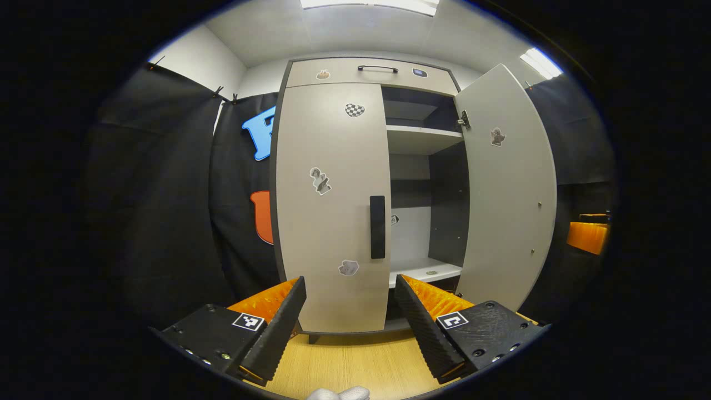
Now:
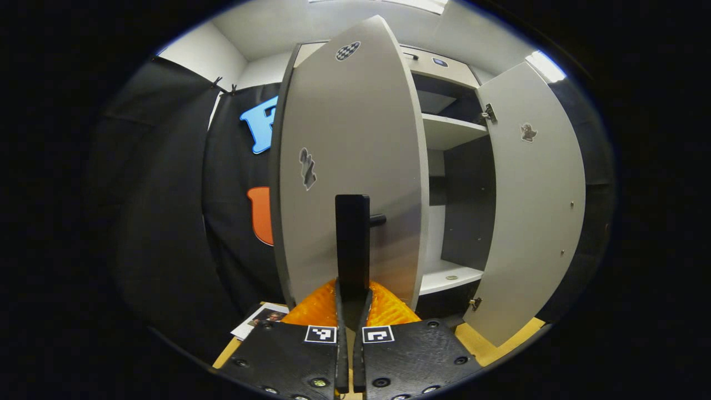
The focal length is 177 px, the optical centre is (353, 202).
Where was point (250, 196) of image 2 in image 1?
[253, 199]
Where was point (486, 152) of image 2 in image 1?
[462, 157]
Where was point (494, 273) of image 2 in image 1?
[472, 270]
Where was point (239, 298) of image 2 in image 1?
[242, 293]
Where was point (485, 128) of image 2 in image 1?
[461, 134]
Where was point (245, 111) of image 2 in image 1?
[246, 120]
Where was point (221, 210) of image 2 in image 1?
[227, 213]
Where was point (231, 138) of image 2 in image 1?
[234, 145]
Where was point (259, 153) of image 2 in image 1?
[261, 160]
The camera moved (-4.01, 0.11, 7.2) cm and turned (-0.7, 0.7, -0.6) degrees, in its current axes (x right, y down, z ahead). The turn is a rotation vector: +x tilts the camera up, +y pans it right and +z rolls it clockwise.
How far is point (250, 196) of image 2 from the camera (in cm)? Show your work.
In image 1: (253, 199)
Lens distortion: too large to triangulate
Depth ≈ 73.0 cm
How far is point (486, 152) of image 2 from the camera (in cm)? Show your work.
In image 1: (462, 157)
Lens distortion: too large to triangulate
Depth ≈ 35.0 cm
